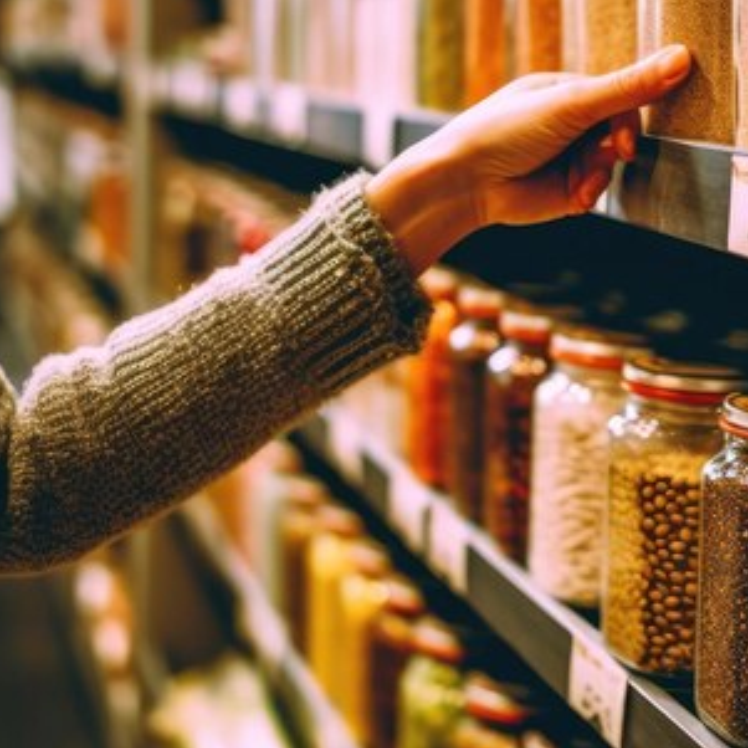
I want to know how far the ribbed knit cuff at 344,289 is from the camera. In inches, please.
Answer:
It's about 58.5in away.
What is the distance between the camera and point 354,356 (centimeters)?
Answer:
Depth: 150.1cm.
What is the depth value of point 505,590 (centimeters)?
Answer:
Somewhere near 153.4cm.
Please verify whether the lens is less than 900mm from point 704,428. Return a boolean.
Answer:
false
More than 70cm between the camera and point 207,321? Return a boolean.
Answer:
true
